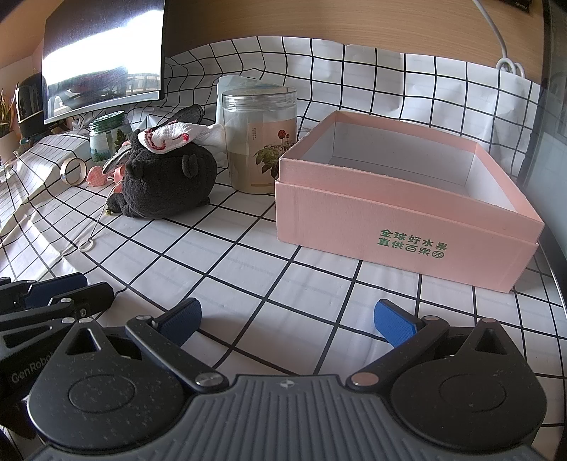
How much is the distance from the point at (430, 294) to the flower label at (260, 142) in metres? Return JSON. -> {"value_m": 0.190}
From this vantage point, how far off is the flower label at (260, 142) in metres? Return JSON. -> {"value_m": 0.229}
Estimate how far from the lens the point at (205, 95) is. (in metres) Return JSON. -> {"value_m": 0.412}
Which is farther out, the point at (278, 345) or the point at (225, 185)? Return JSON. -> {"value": "point at (225, 185)"}
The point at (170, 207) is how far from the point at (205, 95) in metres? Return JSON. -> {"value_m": 0.315}
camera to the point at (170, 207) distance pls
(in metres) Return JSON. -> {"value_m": 0.210}
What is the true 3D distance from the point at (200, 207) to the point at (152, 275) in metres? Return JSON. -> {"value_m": 0.092}
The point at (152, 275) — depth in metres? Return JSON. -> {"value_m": 0.176}
